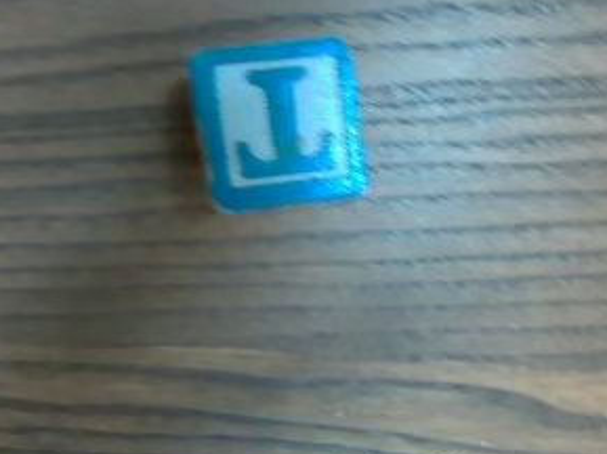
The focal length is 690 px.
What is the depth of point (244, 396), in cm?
16.3
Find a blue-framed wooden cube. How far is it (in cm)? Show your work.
Position in the image: (276, 89)
Edge pixels: (201, 134), (360, 115)
Apparent size = sqrt((360 - 201)^2 + (134 - 115)^2) = 160 px
Physical size: about 2.9 cm
Distance from the camera = focal length * physical size / apparent size = 690 * 2.9 / 160 = 12.5 cm
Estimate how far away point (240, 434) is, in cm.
16.4
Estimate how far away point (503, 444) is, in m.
0.175
